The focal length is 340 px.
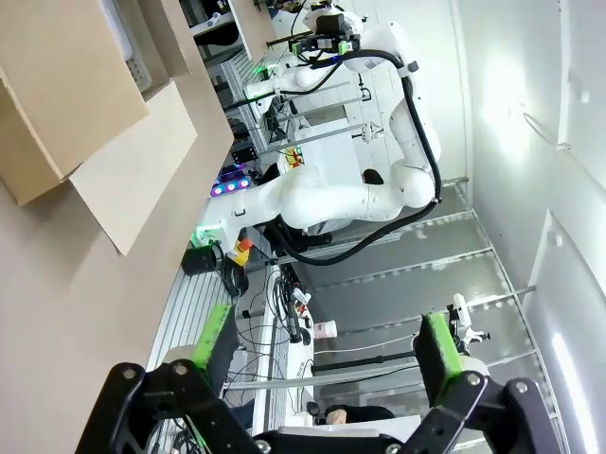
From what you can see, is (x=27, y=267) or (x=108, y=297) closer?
(x=27, y=267)

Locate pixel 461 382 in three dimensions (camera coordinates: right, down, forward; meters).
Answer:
(0.046, 0.042, 0.092)

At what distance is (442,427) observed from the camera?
0.249ft

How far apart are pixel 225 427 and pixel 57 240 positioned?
0.470m

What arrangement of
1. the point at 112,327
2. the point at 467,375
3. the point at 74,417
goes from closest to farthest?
1. the point at 467,375
2. the point at 74,417
3. the point at 112,327

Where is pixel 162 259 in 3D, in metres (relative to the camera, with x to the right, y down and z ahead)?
(-0.301, 0.031, 0.654)

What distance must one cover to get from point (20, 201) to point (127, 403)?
0.420 meters

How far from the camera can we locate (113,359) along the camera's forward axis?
0.432m

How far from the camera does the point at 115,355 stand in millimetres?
443

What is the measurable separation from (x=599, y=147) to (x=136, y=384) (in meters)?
2.895

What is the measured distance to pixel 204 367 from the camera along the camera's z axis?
107 millimetres

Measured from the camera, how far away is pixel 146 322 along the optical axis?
1.773 feet

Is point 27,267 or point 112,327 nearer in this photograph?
point 27,267

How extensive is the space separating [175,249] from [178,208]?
120mm

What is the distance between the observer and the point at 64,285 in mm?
390

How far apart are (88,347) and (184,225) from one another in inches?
17.07

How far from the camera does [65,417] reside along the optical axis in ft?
1.006

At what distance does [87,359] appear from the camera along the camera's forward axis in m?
0.385

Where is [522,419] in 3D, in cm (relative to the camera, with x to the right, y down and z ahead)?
(6.2, 5.1, 7.7)

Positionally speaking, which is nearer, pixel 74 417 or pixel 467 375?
pixel 467 375

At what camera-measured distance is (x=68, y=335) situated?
1.207ft

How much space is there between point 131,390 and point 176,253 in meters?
0.678

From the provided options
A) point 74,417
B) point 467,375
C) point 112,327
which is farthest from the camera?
point 112,327
